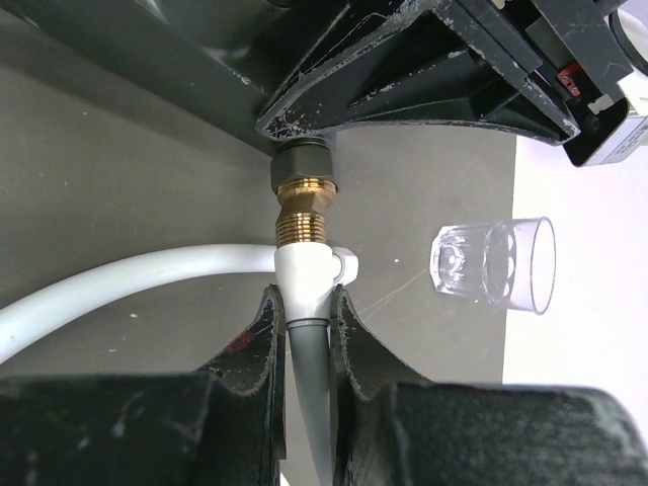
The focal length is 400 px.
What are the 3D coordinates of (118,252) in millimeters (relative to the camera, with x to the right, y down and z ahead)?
(-84, 3, 161)

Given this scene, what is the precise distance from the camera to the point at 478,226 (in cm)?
36.0

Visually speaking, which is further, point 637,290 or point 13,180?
point 637,290

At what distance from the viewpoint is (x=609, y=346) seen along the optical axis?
0.50 meters

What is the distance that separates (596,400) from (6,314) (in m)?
0.15

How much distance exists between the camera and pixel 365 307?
294 mm

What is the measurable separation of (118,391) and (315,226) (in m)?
0.12

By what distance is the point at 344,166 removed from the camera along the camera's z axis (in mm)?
270

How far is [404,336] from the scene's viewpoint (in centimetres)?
33.9

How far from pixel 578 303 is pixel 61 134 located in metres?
0.60

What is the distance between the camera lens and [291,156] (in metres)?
0.15

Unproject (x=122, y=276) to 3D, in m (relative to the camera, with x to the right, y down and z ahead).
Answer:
(-0.076, 0.012, 0.149)

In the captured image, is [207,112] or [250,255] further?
[250,255]

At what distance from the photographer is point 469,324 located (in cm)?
44.9

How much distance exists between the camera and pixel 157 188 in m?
0.17

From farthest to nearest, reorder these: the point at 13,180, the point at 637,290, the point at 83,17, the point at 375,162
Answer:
1. the point at 637,290
2. the point at 375,162
3. the point at 13,180
4. the point at 83,17

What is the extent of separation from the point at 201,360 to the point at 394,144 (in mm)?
219

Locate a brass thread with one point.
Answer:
(305, 208)
